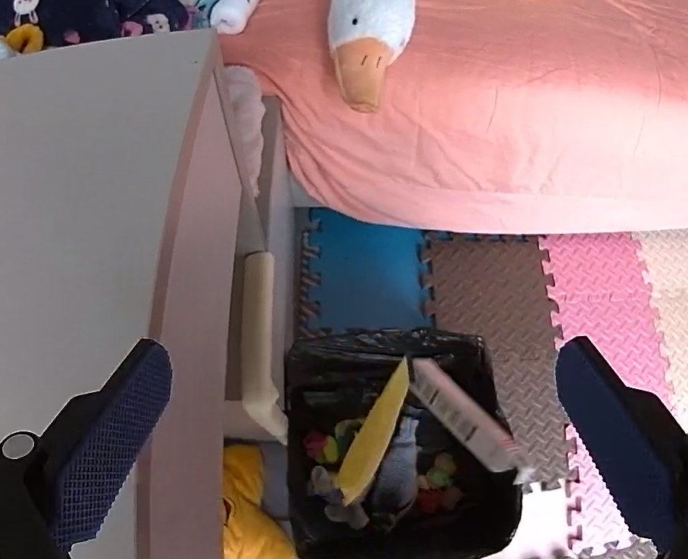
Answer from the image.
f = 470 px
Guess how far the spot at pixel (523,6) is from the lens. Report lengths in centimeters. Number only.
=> 78.2
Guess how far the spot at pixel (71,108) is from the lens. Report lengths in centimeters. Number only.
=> 26.9
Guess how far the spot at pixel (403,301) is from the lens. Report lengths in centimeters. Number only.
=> 103.1
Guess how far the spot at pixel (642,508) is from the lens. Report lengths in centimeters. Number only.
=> 6.7
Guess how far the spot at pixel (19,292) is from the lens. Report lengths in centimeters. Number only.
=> 21.3
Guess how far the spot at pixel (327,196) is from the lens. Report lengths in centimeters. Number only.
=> 89.7
